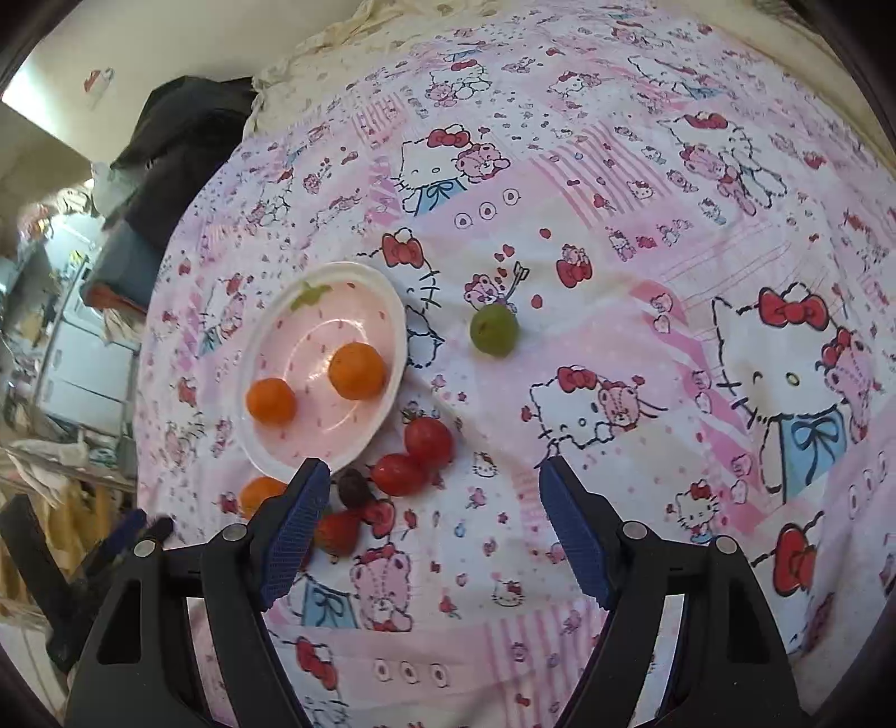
Any idea how wide the green fruit @ (x=494, y=330) is?

3.3 centimetres

Work out whether the pink plate @ (x=386, y=291) or the green fruit @ (x=494, y=330) is the more distant one.

the pink plate

How far off is the pink cartoon-print bedsheet @ (x=588, y=235) from whoever took this picture?

20.7 centimetres

The pink cartoon-print bedsheet @ (x=588, y=235) and the green fruit @ (x=494, y=330): distance?

9.6 centimetres

